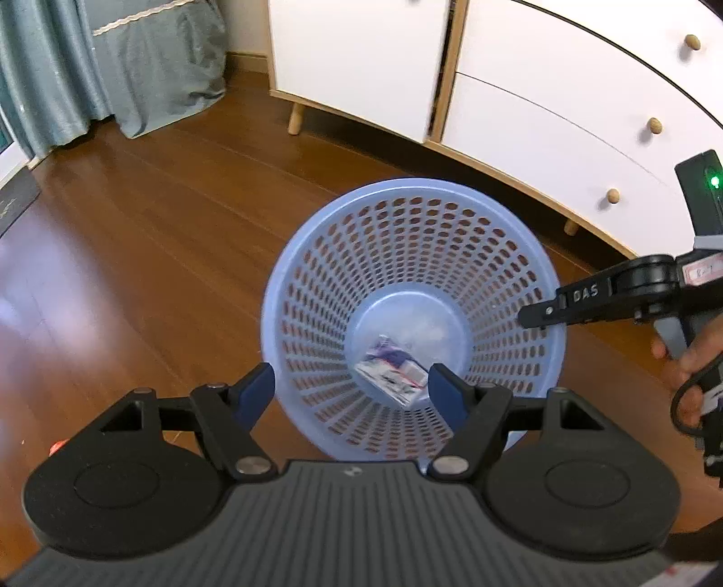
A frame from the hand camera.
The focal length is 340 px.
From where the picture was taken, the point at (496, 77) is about 39 centimetres away.
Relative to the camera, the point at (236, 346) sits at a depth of 43 centimetres.
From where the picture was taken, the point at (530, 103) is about 40 centimetres away.
